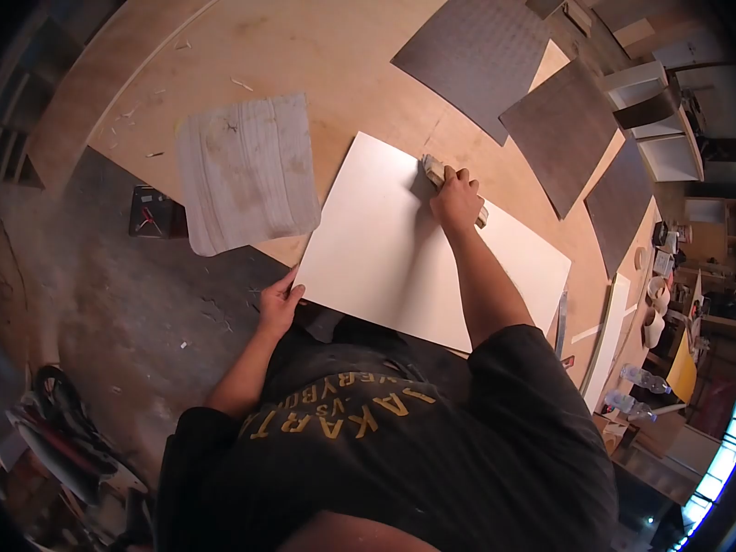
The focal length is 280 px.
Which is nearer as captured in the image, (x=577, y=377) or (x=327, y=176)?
(x=327, y=176)

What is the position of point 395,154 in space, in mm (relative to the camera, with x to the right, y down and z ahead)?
(58, -260, 565)

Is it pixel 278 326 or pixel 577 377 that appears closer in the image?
pixel 278 326

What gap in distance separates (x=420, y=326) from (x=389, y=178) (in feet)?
1.087

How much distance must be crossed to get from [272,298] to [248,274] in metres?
0.876

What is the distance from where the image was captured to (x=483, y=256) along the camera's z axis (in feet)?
1.406

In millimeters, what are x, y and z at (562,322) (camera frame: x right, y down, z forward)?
(644, 153, 770)

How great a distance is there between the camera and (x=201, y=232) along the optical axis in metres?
0.235

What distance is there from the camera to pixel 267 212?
25.4cm

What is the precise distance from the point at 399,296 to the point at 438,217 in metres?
0.190

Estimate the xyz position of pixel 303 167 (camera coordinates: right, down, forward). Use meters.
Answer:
(-0.063, -0.105, 0.256)

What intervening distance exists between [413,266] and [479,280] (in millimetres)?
217

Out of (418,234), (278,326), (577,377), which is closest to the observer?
(278,326)

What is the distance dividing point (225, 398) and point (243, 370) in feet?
0.208

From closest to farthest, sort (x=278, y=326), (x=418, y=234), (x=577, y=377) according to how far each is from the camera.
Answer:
(x=278, y=326)
(x=418, y=234)
(x=577, y=377)

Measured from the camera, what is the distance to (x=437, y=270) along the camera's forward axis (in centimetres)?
62.3

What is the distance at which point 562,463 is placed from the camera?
0.486 ft

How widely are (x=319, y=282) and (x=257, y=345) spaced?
0.579ft

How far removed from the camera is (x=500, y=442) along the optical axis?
19.0cm

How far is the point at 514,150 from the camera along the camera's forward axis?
650mm

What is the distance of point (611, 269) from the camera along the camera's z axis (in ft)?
2.727

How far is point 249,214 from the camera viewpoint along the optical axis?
24.8 cm
